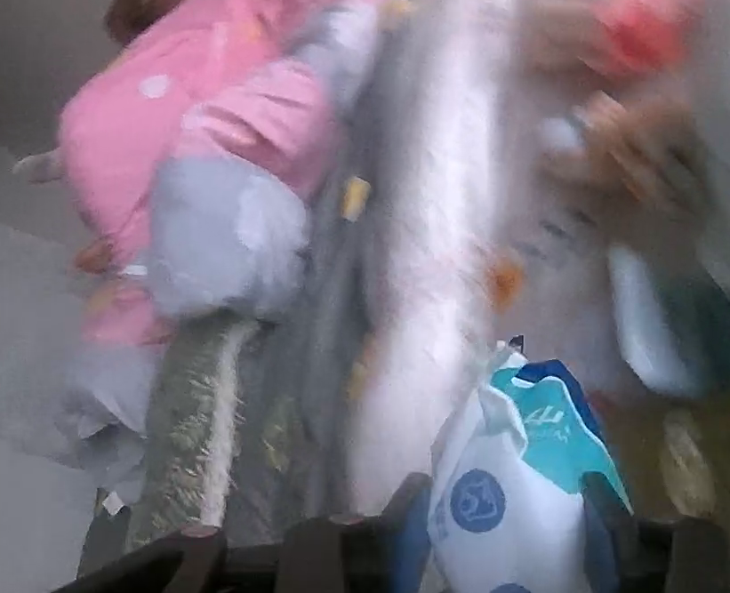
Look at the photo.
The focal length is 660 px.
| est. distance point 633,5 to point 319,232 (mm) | 426 |
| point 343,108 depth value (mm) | 733 |
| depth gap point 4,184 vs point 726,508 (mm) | 2662 |
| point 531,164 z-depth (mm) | 452 |
